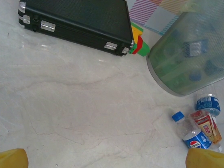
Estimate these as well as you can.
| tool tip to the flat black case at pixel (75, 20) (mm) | 371 |
